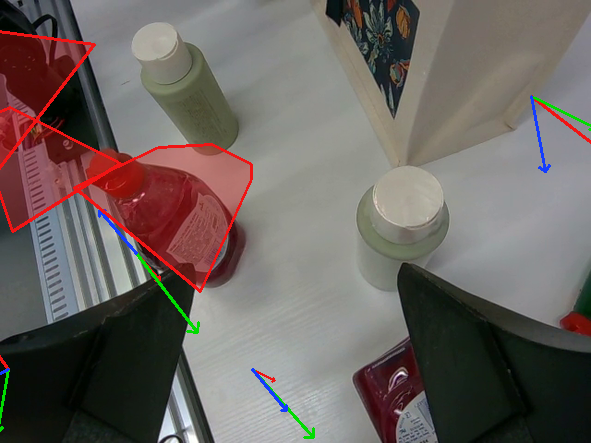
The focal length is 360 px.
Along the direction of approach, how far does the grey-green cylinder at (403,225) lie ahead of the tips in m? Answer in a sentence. The remaining forward travel before the fingers are even with the grey-green cylinder at (403,225) is 0.072 metres.
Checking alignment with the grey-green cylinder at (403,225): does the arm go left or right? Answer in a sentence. In this image, the grey-green cylinder at (403,225) sits on the gripper's right.
